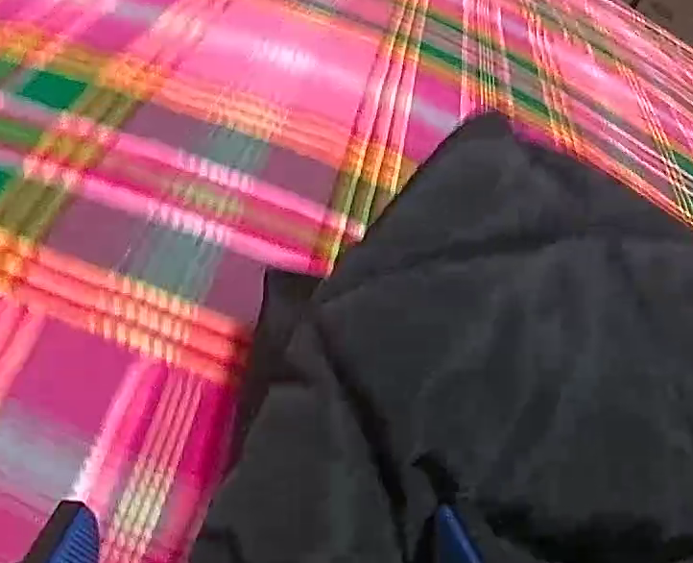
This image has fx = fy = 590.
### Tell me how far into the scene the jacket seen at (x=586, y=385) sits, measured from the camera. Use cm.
13.5

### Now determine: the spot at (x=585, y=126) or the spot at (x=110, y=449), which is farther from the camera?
spot at (x=585, y=126)

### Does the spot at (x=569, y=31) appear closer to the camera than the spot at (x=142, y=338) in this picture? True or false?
False.

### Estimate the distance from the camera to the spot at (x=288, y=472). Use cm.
11.7

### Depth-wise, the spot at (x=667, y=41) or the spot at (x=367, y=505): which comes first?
spot at (x=367, y=505)

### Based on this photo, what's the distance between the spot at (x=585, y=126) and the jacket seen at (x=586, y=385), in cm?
38.6

